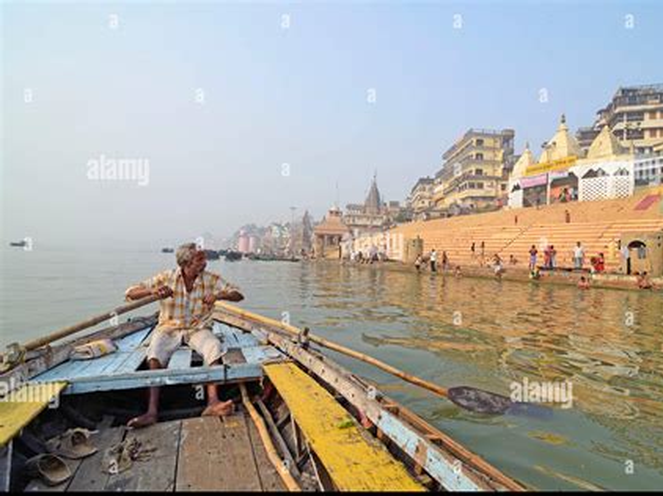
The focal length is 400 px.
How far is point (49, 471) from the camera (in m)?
2.791
